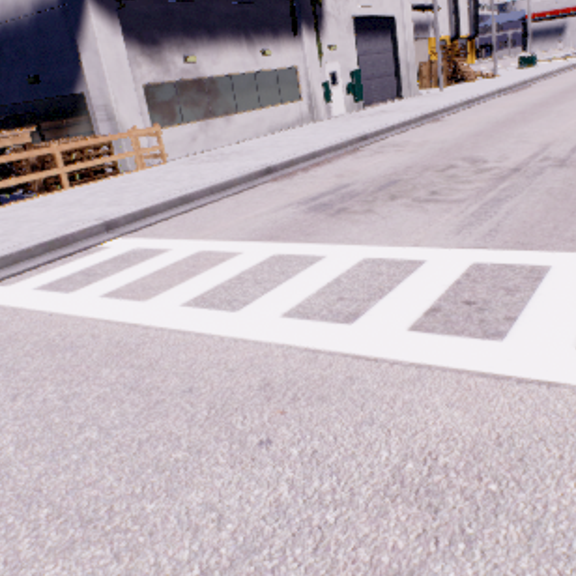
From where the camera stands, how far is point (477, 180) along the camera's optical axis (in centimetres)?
1074

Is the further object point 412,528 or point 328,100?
point 328,100

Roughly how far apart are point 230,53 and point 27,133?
996 centimetres

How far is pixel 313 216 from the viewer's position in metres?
10.1

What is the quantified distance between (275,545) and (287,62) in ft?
82.0

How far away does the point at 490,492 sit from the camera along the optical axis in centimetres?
317

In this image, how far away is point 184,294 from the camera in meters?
7.23

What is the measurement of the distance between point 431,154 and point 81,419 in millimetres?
11807

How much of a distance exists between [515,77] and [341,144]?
26341mm

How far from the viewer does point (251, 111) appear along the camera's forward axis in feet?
78.7

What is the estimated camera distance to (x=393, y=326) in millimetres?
5378

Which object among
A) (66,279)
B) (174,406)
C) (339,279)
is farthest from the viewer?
(66,279)

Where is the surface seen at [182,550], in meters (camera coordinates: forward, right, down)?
(3.22, -0.54, 1.37)

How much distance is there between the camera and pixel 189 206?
12261 millimetres

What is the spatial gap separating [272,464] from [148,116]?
1793 cm

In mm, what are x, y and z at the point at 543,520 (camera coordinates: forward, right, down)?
(2914, 1283, 1161)

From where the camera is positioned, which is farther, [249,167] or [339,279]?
[249,167]

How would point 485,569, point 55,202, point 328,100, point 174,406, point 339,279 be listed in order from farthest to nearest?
1. point 328,100
2. point 55,202
3. point 339,279
4. point 174,406
5. point 485,569

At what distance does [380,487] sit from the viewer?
338cm

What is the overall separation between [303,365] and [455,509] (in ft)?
6.77

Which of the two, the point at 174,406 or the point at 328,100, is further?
the point at 328,100

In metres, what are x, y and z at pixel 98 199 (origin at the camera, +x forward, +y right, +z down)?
(13.77, -4.18, -2.00)

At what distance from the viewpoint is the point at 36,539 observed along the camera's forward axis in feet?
11.6
